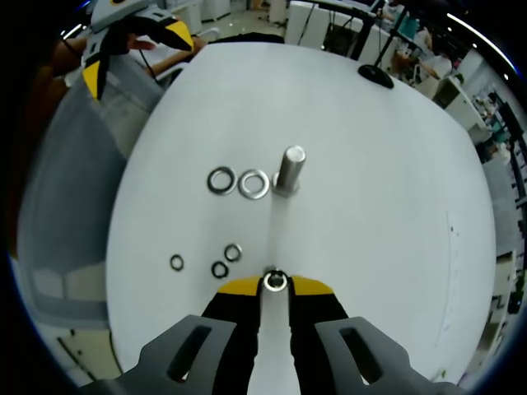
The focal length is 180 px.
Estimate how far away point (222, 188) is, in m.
0.19
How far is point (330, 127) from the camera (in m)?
0.23
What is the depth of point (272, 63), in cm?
28.8
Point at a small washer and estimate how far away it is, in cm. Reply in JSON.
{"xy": [251, 195], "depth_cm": 19.2}
